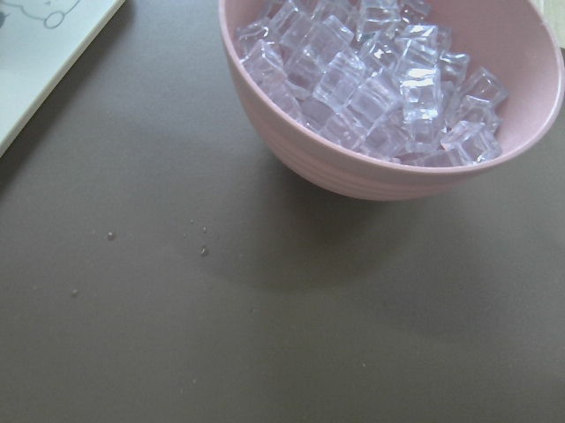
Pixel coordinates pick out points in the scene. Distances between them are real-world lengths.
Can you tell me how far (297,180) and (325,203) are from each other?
25 mm

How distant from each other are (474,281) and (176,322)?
0.207m

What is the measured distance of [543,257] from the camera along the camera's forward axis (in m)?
0.311

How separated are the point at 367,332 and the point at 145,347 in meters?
0.137

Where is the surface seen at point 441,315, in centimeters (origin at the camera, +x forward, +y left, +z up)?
(27.9, -10.8, -6.9)

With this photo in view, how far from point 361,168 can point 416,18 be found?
162 millimetres

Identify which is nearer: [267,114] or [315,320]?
[267,114]

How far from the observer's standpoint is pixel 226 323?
0.251 meters

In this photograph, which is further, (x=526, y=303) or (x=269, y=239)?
(x=526, y=303)

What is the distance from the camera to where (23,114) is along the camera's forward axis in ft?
0.861

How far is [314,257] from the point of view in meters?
0.274

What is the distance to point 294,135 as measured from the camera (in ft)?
0.599

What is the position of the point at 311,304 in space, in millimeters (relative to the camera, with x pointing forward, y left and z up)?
(264, -18, -58)

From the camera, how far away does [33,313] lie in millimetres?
233

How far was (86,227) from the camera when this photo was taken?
0.831 ft

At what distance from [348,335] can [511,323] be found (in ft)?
0.397

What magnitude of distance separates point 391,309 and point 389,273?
0.95 inches

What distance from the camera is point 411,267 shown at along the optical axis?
28.6 cm

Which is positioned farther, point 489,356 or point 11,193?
point 489,356

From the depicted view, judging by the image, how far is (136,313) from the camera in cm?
24.3

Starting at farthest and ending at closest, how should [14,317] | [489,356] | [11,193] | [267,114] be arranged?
[489,356], [11,193], [14,317], [267,114]

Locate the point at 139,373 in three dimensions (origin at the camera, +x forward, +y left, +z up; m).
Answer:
(0.232, 0.082, -0.090)

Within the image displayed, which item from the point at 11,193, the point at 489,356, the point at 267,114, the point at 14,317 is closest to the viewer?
the point at 267,114
